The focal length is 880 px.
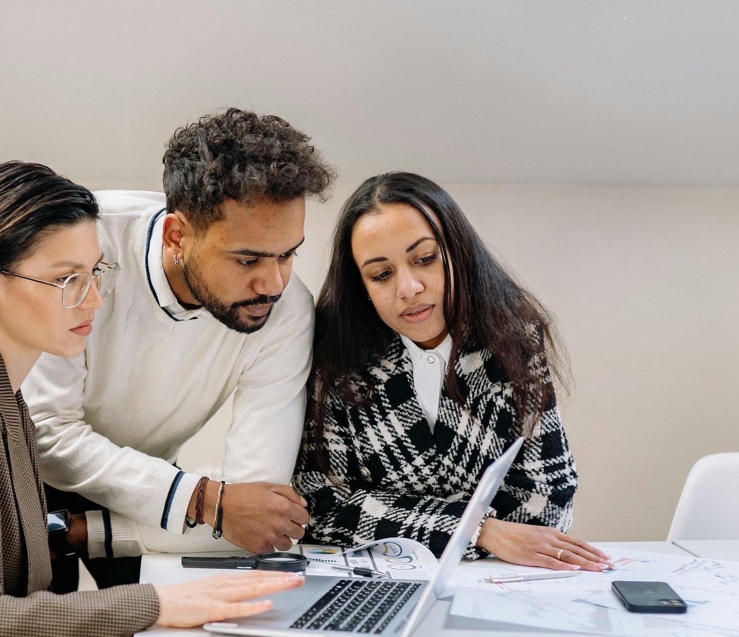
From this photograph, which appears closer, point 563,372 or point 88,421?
point 88,421

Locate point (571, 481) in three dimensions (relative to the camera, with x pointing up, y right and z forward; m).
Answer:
(-0.33, 0.41, 1.82)

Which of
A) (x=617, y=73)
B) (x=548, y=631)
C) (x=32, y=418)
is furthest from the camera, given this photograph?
(x=617, y=73)

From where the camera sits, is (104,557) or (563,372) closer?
(104,557)

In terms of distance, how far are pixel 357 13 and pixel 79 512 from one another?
1.48 m

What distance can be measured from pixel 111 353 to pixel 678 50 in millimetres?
1831

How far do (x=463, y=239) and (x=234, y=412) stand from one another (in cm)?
59

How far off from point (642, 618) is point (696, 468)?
3.51 feet

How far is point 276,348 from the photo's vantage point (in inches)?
71.0

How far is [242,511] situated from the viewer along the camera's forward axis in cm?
155

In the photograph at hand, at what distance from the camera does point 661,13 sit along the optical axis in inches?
97.0

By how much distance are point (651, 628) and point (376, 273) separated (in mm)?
879

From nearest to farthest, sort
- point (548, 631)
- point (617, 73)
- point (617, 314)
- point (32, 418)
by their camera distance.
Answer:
point (548, 631) < point (32, 418) < point (617, 73) < point (617, 314)

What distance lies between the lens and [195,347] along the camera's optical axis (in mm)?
1772

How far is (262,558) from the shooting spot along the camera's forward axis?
148 centimetres

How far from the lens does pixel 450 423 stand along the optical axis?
5.91 ft

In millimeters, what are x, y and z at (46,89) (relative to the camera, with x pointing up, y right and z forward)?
(665, -936, 2510)

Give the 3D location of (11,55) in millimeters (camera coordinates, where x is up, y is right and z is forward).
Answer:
(732, -996, 2400)

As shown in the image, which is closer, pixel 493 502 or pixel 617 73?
pixel 493 502

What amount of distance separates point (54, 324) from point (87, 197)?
0.70 feet

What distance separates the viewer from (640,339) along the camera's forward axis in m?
3.21

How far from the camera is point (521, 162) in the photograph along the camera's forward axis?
3.00 meters

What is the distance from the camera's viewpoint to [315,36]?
8.05 feet
